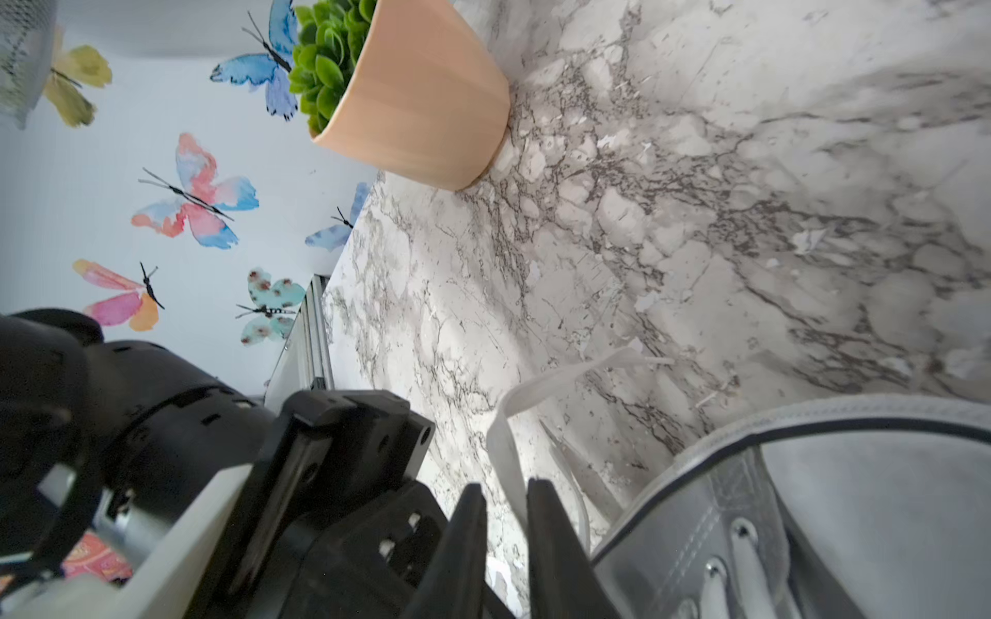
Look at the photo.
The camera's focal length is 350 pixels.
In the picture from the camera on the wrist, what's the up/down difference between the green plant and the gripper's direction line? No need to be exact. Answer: 14 cm up.
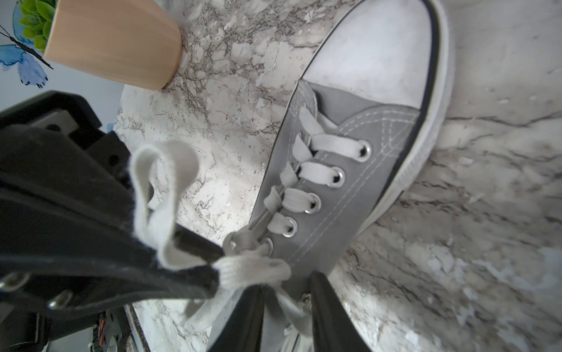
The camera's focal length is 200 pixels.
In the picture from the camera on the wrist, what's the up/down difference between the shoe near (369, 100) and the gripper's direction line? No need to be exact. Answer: 8 cm up.
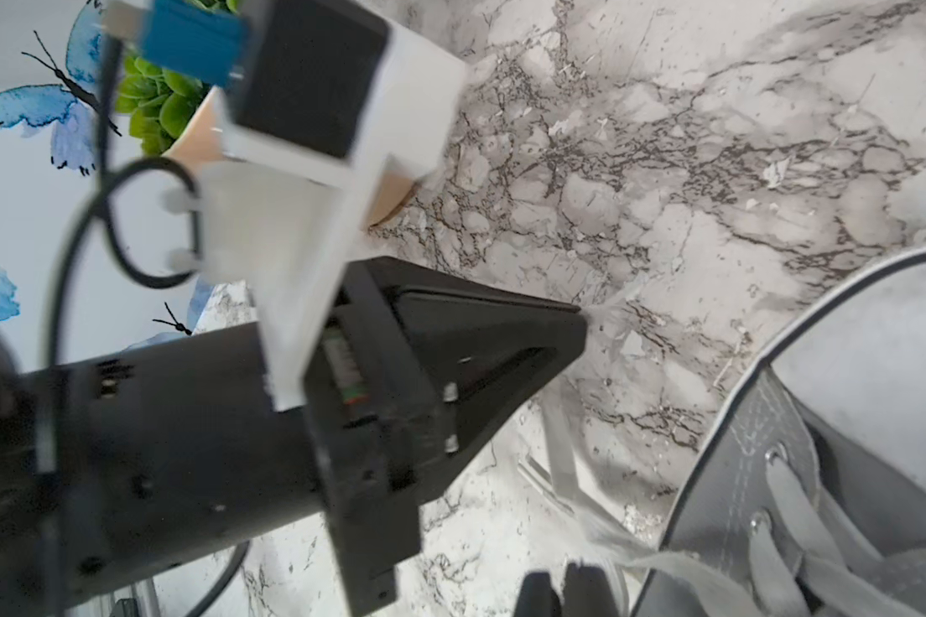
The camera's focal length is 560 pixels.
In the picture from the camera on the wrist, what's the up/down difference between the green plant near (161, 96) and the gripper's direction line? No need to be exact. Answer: 4 cm up.
